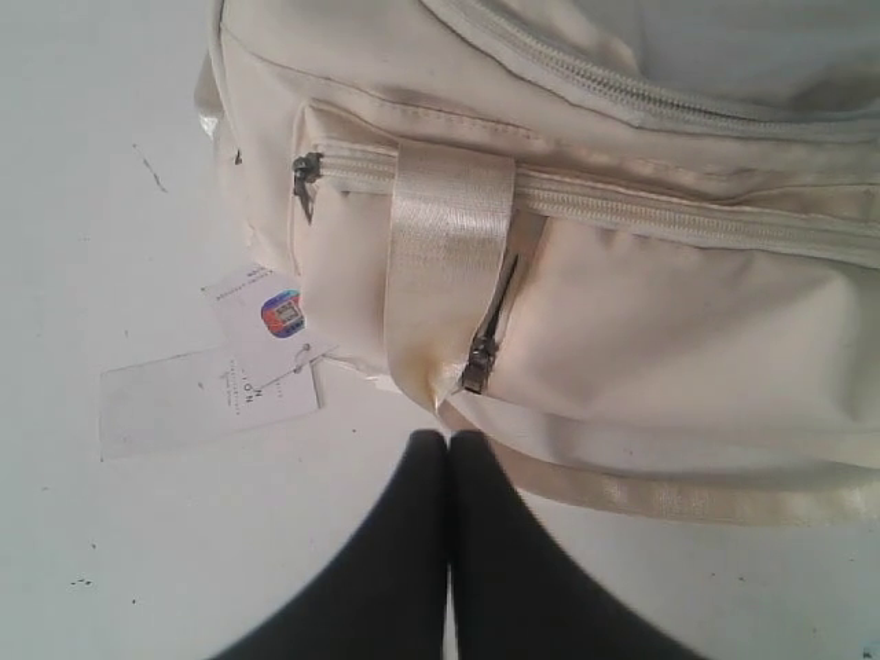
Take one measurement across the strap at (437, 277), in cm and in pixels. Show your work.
Real size ≈ 3.8 cm
Opposite edges: (388, 272), (495, 285)
Apparent size = sqrt((495 - 388)^2 + (285 - 272)^2) = 108 px
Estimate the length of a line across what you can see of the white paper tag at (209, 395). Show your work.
Real size ≈ 11.2 cm
Opposite edges: (101, 417), (312, 375)
Apparent size = sqrt((312 - 101)^2 + (417 - 375)^2) = 215 px
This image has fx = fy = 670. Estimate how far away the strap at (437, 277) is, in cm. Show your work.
Depth = focal length * real size / apparent size = 670 * 3.8 / 108 = 23.6 cm
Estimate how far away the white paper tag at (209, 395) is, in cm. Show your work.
Depth = focal length * real size / apparent size = 670 * 11.2 / 215 = 34.9 cm
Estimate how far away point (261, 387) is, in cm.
36.9
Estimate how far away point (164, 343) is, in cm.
38.0
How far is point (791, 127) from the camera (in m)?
0.204
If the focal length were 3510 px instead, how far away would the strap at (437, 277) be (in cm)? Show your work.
Depth = focal length * real size / apparent size = 3510 * 3.8 / 108 = 123.5 cm
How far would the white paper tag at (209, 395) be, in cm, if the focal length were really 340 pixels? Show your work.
Depth = focal length * real size / apparent size = 340 * 11.2 / 215 = 17.7 cm
